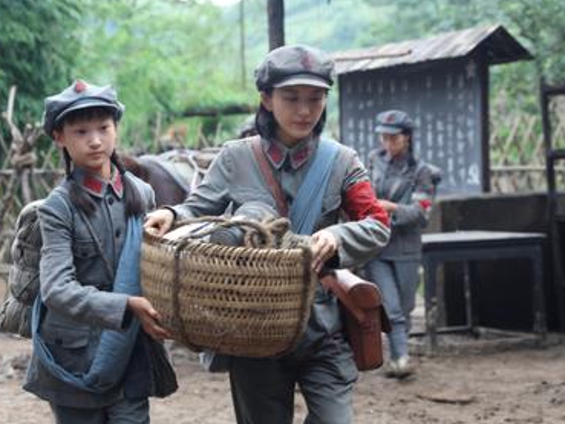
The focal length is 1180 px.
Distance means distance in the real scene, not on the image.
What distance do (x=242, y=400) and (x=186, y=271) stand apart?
0.76 m

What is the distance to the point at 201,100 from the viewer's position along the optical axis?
20507mm

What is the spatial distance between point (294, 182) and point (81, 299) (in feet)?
2.39

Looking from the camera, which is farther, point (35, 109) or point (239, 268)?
point (35, 109)

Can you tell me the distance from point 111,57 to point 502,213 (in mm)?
13609

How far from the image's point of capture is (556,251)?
930cm

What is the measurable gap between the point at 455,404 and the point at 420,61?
4422mm

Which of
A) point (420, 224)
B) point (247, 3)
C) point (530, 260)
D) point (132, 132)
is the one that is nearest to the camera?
point (420, 224)

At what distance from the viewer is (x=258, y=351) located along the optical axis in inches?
113

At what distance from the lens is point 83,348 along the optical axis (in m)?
3.23

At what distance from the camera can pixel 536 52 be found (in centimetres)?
1669

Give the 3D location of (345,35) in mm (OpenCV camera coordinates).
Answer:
(2176, -6115, 41395)

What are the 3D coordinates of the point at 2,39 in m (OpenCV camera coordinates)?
(-3.43, -2.12, 14.46)

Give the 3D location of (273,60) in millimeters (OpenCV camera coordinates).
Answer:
(-26, -421, 3304)

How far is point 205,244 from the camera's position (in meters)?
2.84

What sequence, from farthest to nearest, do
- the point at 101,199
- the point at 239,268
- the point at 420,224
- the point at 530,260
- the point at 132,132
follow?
the point at 132,132 > the point at 530,260 > the point at 420,224 > the point at 101,199 > the point at 239,268

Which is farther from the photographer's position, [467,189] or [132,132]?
[132,132]

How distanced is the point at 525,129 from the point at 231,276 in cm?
1231

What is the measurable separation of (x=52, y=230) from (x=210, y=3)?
26816mm

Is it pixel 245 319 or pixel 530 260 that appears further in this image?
pixel 530 260

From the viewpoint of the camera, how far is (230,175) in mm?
3443

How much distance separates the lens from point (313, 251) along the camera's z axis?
2.89 metres

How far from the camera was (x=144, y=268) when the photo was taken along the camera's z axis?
3.05 meters
